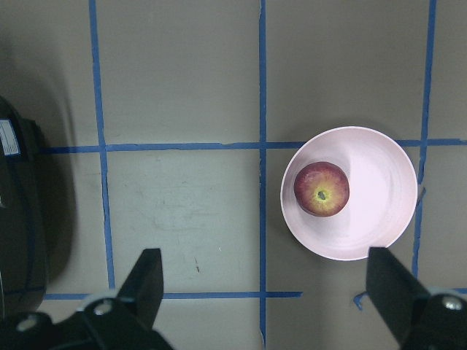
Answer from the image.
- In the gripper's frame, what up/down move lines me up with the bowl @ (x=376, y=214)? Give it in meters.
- Down 0.096 meters
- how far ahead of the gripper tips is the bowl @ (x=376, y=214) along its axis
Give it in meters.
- Roughly 0.348 meters
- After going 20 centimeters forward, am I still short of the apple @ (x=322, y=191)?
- Yes
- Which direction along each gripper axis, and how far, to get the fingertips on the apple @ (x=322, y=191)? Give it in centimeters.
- Right 8.9 centimeters / down 4.2 centimeters / forward 28.1 centimeters
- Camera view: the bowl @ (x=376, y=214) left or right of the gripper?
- Right
